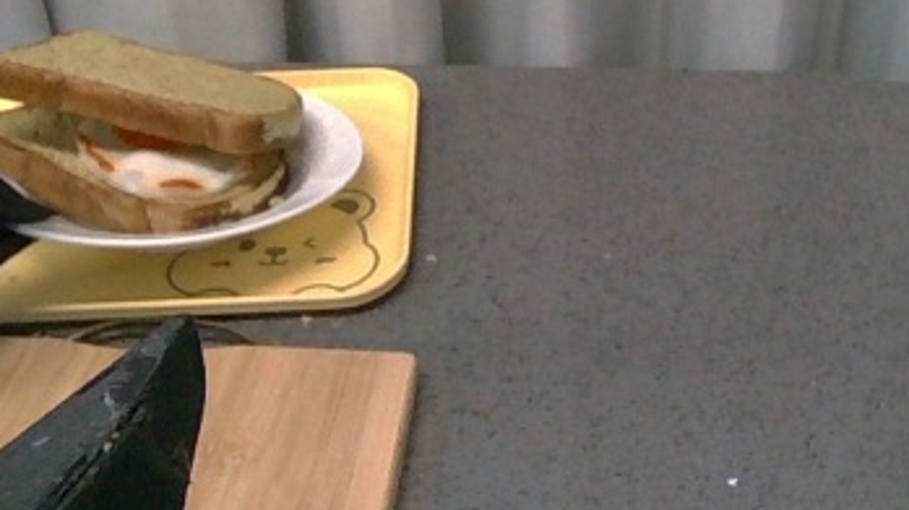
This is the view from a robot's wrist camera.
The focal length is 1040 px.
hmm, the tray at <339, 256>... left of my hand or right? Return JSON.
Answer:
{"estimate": "left"}
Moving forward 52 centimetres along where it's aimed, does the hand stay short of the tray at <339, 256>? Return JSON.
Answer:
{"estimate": false}
